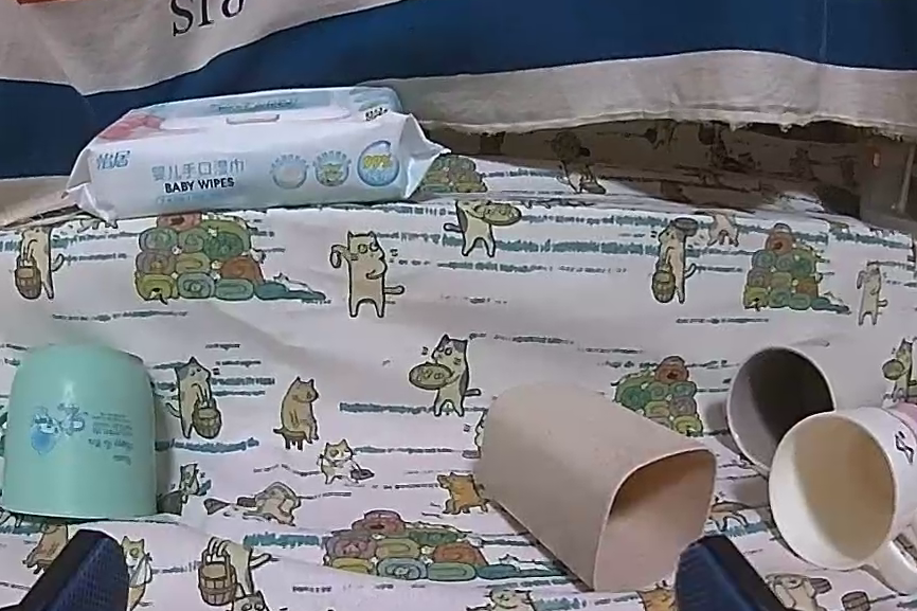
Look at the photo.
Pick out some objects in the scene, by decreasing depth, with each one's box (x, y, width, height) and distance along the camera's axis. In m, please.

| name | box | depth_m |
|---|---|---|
| white mug | [726, 338, 161, 135] | 0.370 |
| baby wipes pack | [68, 87, 379, 132] | 0.350 |
| beige rectangular cup | [475, 383, 241, 208] | 0.240 |

